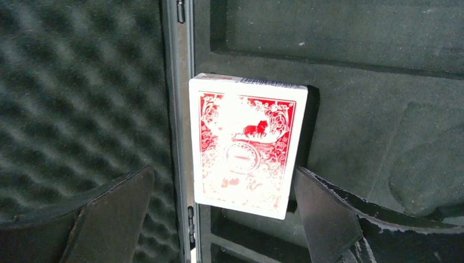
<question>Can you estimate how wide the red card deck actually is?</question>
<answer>2.5 inches</answer>
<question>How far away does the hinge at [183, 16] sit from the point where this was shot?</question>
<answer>5.4 inches</answer>
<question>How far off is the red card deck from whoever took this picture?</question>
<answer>5.3 inches</answer>
